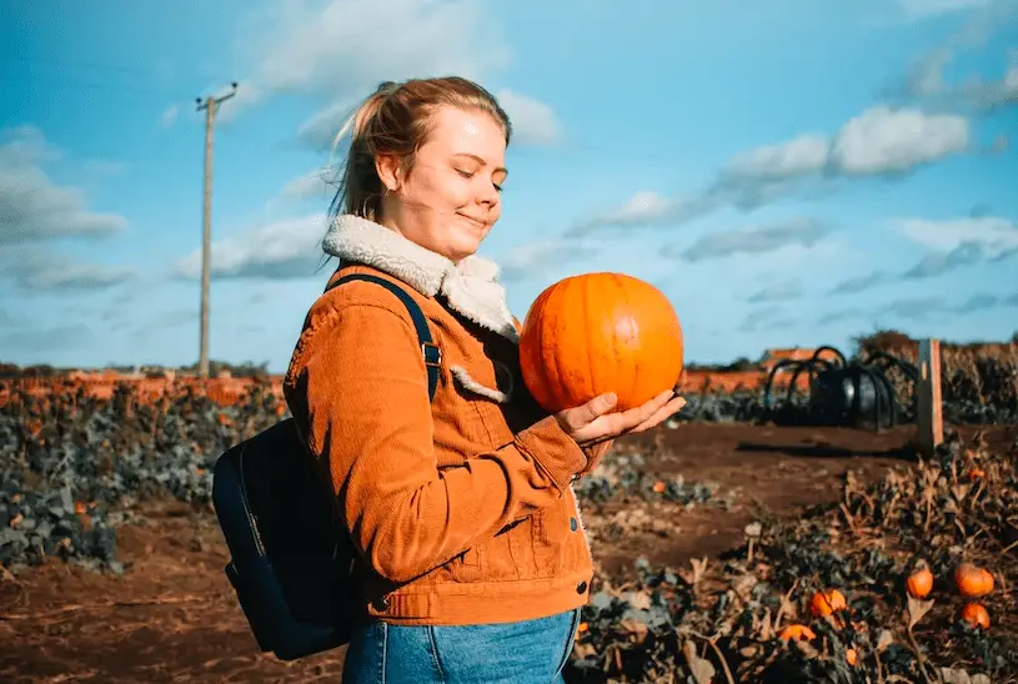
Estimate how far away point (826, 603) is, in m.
3.62
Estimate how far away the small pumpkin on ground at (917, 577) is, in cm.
416.4
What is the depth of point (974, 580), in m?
4.16
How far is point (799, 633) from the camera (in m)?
3.35
